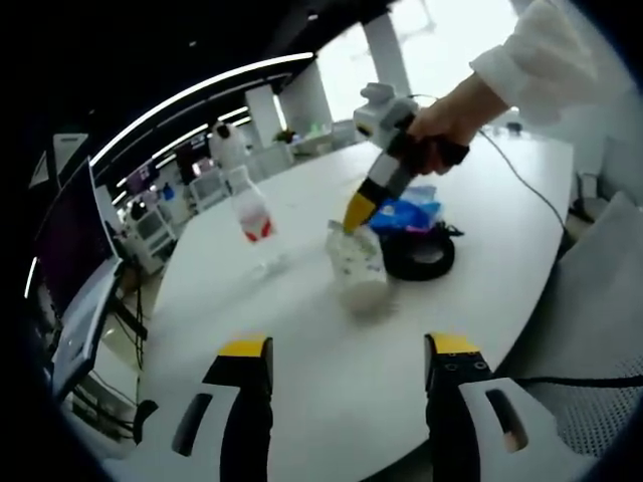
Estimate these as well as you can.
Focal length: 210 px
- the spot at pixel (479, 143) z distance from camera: 78.1 centimetres
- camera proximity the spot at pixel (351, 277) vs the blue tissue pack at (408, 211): The spot at pixel (351, 277)
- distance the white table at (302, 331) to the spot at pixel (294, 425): 11.3 centimetres
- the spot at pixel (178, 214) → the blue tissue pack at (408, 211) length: 552.0 centimetres
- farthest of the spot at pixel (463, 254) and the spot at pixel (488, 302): The spot at pixel (463, 254)
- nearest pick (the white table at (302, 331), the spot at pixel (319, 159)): The white table at (302, 331)
